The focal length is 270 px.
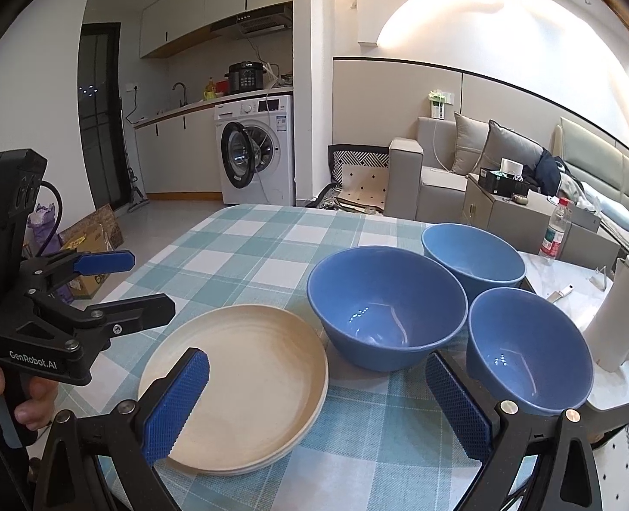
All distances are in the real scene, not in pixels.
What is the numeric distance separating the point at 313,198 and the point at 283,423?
177.2 centimetres

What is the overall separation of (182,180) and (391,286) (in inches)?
95.59

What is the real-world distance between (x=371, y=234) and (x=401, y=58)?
6.295ft

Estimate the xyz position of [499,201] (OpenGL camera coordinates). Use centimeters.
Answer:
(60.5, 19.2, -69.9)

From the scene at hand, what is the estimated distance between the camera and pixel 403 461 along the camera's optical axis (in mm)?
171

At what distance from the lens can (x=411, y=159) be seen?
4.177 ft

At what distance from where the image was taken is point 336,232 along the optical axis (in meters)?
0.56

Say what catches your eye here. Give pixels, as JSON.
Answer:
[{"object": "white kettle", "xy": [614, 320]}, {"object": "water bottle", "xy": [554, 231]}]

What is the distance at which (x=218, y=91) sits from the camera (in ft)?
6.36

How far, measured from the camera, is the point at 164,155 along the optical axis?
211.4 centimetres

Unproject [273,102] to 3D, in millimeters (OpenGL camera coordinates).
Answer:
(-274, 1028, -1533)

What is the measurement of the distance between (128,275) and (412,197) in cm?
170.3

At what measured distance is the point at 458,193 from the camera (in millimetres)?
1265

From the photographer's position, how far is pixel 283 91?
60.10 inches

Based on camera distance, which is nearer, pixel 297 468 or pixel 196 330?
pixel 297 468

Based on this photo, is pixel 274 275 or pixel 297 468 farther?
pixel 274 275

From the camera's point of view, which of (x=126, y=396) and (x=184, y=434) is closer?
(x=184, y=434)

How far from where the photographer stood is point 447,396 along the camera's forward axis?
0.08 meters
